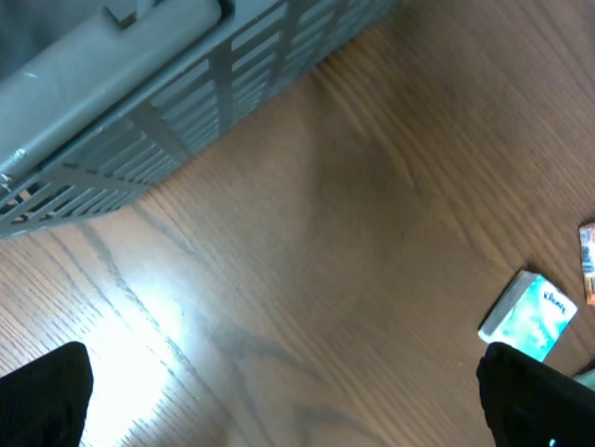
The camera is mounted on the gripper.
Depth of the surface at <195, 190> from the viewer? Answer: Around 350 mm.
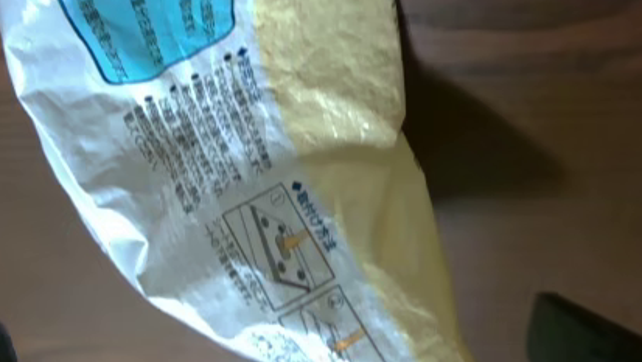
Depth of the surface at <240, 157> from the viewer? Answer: Around 121 mm.
